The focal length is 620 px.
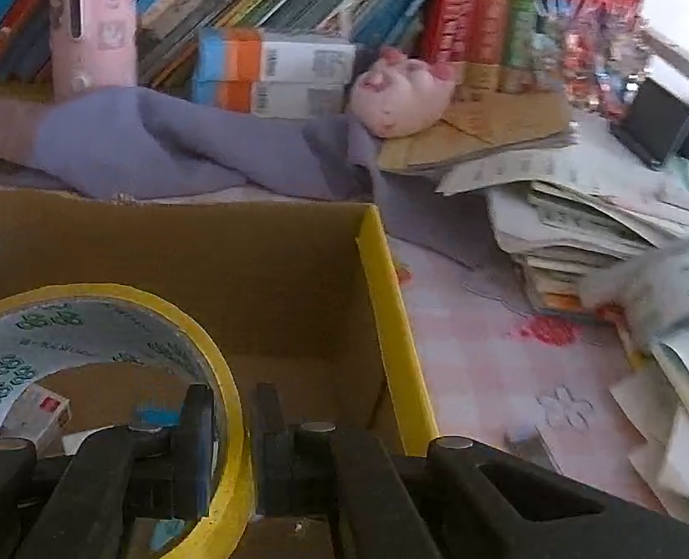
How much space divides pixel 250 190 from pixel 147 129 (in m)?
0.110

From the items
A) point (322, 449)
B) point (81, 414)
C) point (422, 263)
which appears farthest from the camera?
point (422, 263)

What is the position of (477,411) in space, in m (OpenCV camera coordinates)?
(0.090, 0.087, 0.402)

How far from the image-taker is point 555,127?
1.720 feet

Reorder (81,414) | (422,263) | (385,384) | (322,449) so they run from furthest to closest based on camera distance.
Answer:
(422,263) → (81,414) → (385,384) → (322,449)

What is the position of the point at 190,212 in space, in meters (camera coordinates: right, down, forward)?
(-0.084, -0.036, 0.331)

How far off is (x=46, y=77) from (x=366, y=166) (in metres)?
0.374

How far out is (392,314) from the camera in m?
0.286

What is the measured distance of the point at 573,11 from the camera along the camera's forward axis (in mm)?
578

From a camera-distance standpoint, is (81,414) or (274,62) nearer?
(81,414)

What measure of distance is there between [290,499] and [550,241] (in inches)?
15.76

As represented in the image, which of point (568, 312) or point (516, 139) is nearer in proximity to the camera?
point (568, 312)

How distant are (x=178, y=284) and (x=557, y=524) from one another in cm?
31.7

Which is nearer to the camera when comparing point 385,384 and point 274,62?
point 385,384

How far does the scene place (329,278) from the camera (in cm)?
36.8

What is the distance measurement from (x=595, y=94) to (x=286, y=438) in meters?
0.609

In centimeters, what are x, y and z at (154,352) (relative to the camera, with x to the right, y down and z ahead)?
(-4.7, 1.9, 15.1)

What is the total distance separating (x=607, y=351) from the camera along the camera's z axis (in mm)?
462

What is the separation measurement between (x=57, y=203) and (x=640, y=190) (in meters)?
0.448

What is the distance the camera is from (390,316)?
0.946 feet

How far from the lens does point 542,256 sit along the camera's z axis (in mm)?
468

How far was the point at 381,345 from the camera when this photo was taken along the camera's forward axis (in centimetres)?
29.5

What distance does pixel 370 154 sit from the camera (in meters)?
0.549
